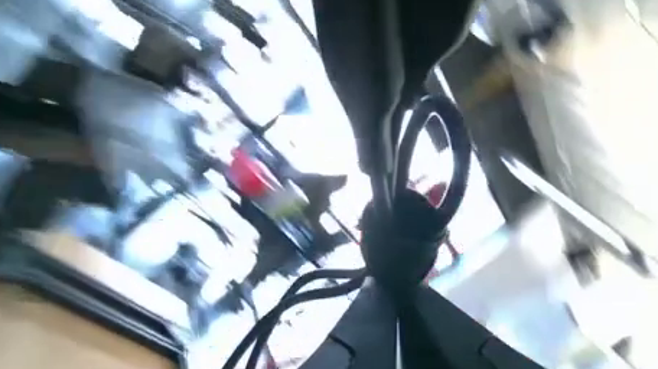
Q: the spot at (257,84) further from lens than the spot at (499,361)
Answer yes or no.
A: yes
Q: how far apart the spot at (479,280) and the spot at (65,358)
(Unit: metres)
A: approx. 3.62 m
Q: distance from camera to the spot at (650,244) in metres?
A: approx. 2.86 m
